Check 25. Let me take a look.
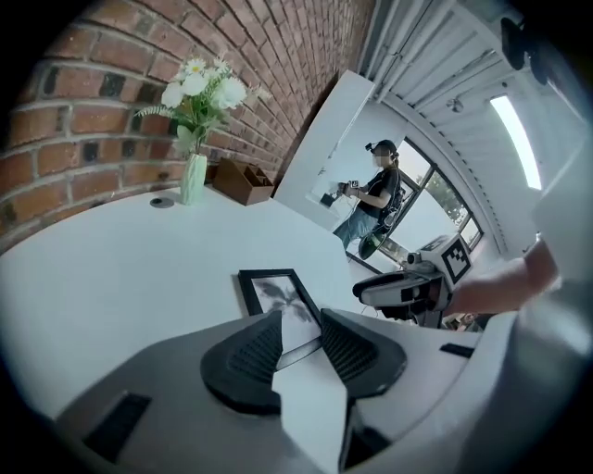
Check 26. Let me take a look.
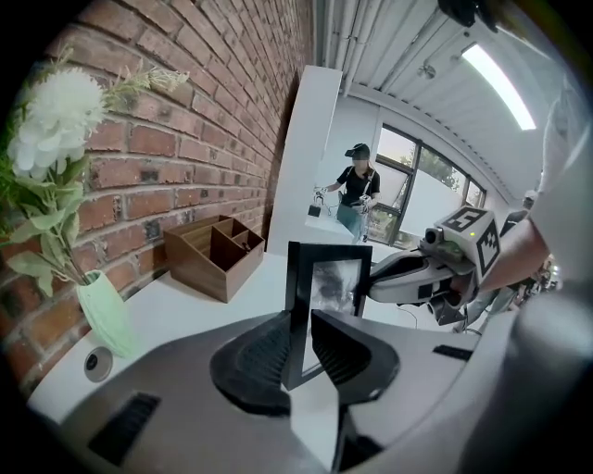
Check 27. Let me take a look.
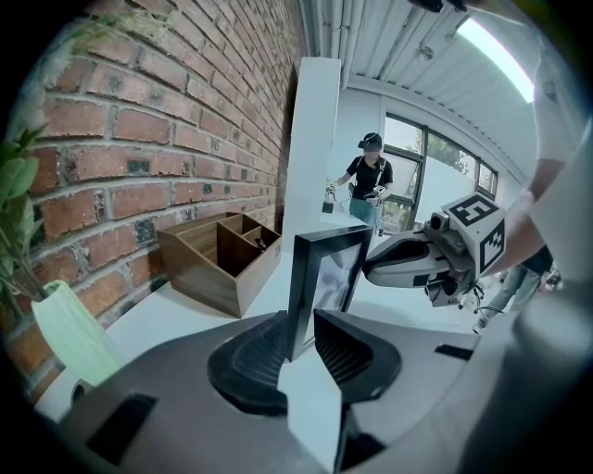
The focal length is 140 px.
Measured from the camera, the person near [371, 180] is one hundred twenty-one centimetres away.
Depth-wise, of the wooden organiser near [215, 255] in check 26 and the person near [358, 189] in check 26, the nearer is the wooden organiser.
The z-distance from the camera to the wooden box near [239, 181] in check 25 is forty-two centimetres.
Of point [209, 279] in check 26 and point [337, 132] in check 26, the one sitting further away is point [337, 132] in check 26.
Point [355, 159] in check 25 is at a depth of two hundred two centimetres.
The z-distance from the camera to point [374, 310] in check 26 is thirty-one centimetres.
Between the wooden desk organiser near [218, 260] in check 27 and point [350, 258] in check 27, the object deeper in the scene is the wooden desk organiser near [218, 260] in check 27.
